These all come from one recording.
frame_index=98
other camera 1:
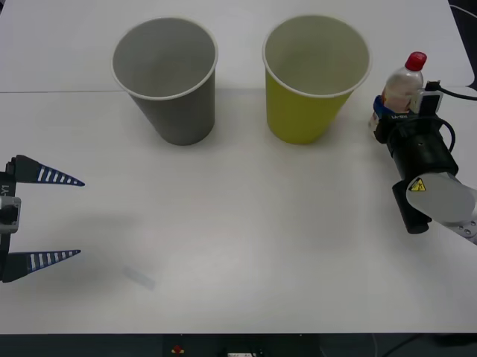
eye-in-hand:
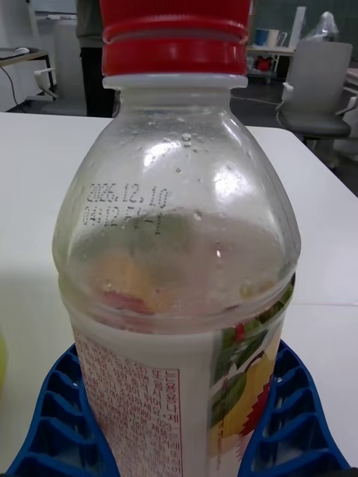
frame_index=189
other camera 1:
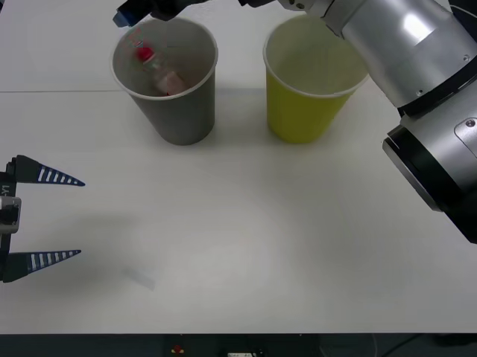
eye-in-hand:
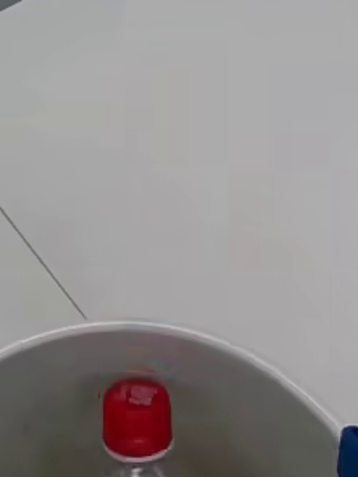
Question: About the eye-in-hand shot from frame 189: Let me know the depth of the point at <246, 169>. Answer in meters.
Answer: Approximately 0.61 m.

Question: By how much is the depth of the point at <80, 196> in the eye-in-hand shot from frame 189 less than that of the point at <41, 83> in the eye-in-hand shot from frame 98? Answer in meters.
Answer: 1.90 m.

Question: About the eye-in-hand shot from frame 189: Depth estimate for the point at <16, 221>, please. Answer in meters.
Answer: Approximately 0.57 m.

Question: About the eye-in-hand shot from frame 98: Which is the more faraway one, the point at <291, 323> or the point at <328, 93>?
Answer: The point at <328, 93>.

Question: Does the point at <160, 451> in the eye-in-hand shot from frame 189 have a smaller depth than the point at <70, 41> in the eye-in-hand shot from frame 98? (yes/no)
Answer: Yes.

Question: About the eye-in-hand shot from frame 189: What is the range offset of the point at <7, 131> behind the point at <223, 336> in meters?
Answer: Approximately 0.12 m.

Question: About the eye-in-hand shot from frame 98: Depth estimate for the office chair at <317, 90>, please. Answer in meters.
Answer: Approximately 2.27 m.

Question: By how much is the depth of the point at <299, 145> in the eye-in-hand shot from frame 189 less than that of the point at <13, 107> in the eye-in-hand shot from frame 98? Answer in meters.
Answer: 2.20 m.

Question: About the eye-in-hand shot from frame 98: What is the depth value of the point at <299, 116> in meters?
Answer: Approximately 2.35 m.

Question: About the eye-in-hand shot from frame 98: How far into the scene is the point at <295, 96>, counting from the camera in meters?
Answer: Approximately 2.32 m.

